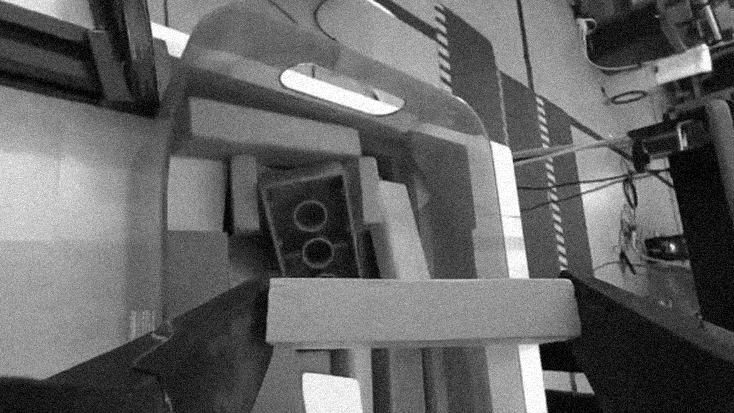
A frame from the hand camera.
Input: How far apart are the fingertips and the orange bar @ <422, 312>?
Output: About 0.8 in from the orange bar @ <422, 312>.
